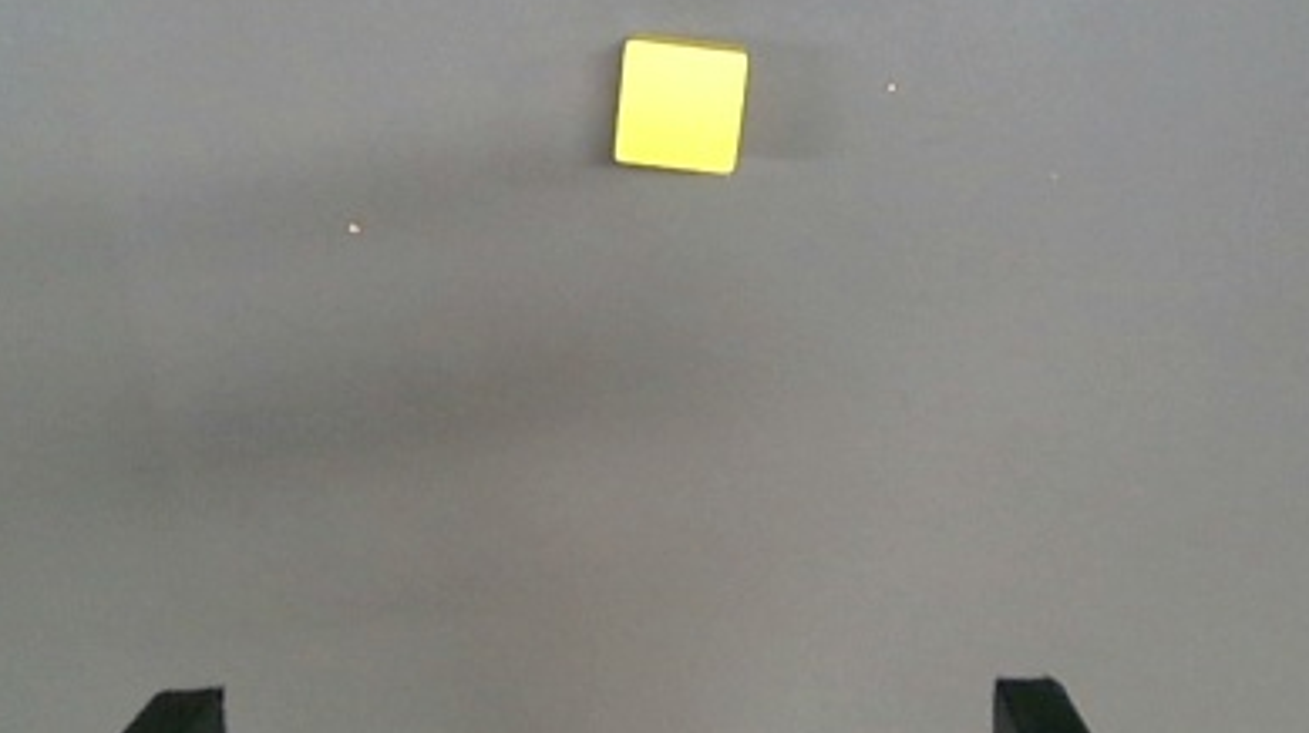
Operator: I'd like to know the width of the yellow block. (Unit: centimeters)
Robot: 5.3 centimetres.
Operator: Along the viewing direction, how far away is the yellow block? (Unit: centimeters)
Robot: 52.0 centimetres.
